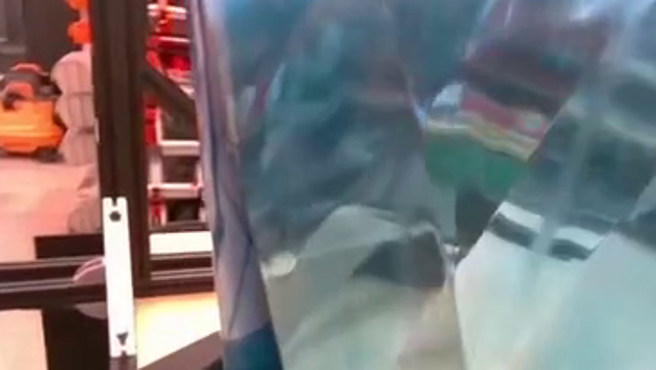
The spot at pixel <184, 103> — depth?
0.6 metres

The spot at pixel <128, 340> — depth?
0.5 metres

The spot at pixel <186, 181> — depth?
2.2 metres

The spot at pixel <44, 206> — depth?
3.1 metres

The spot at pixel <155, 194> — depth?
2.1 metres

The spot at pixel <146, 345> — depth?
0.5 metres

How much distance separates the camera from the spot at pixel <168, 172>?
2.2 metres

